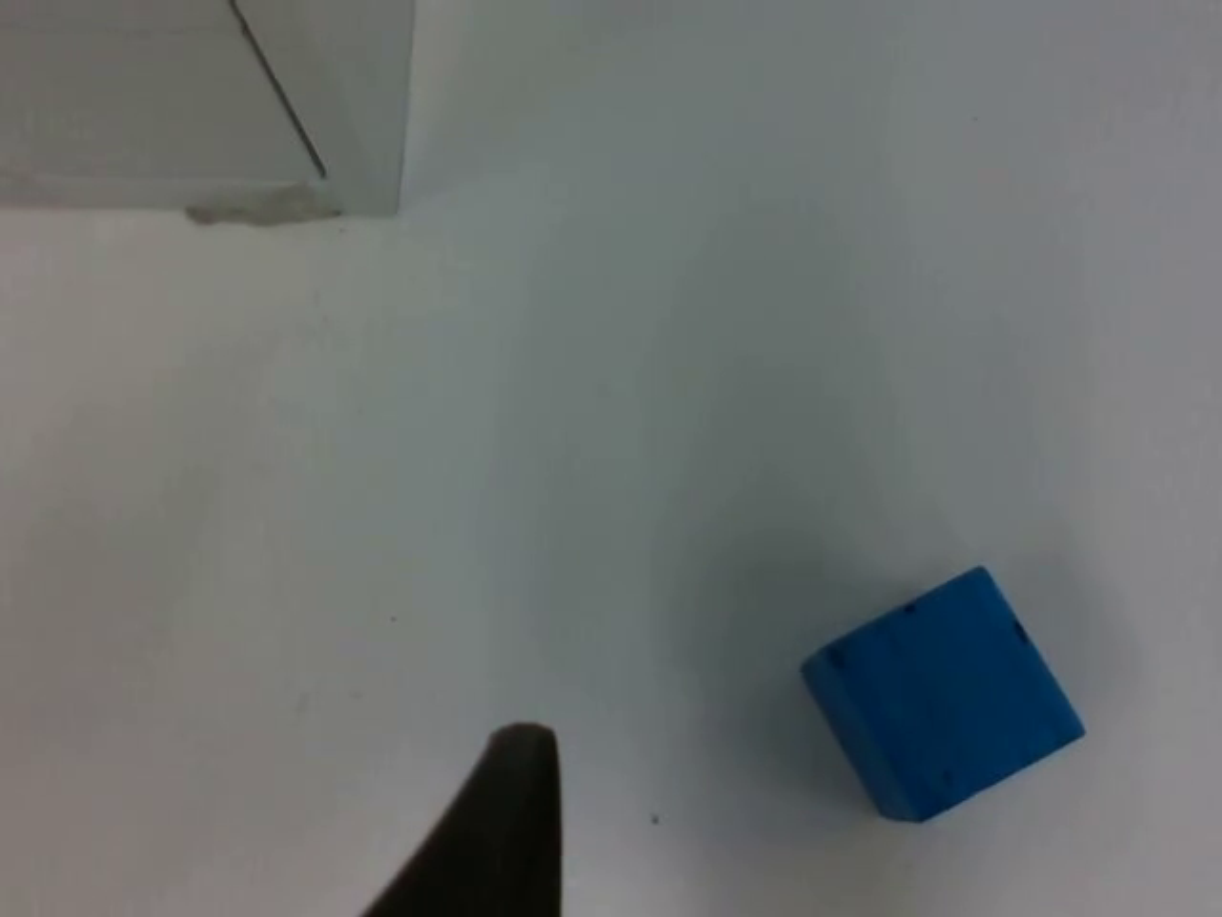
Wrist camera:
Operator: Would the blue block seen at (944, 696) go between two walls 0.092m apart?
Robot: Yes.
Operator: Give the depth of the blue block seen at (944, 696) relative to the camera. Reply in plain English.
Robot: From the viewpoint of this photo, the blue block seen at (944, 696) is 12in away.
